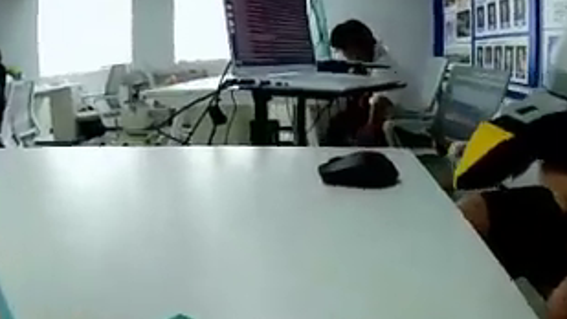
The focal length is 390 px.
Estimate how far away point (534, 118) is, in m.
0.189
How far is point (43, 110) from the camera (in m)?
4.029
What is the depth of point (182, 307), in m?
0.242
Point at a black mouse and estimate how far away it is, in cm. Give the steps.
Pixel: (367, 169)
Endpoints: (318, 169), (397, 169)
Size in pixels = 397 - 318 = 79 px
Actual size: about 9.9 cm
Depth = focal length * actual size / size in pixels = 390 * 9.9 / 79 = 48.9 cm
